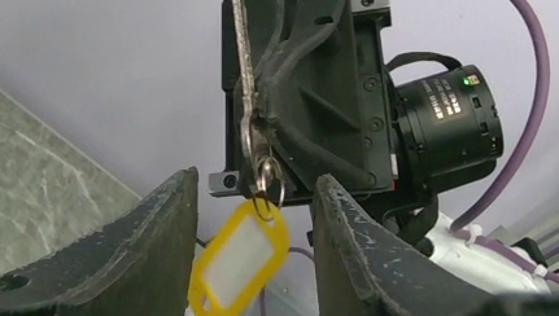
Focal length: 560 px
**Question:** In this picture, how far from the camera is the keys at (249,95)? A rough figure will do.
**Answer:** 6 inches.

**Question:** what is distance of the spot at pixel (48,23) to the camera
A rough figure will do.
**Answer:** 29 inches.

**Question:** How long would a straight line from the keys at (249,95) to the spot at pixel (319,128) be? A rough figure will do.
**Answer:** 2 inches.

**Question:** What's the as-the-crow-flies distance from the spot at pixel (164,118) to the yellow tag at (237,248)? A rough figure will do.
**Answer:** 26 inches.

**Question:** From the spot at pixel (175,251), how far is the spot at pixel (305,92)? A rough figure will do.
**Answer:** 3 inches.

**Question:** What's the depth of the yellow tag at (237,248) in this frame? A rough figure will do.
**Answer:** 6 inches.

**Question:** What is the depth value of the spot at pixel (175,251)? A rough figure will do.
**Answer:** 5 inches.

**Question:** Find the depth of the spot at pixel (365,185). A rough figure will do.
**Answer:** 8 inches.

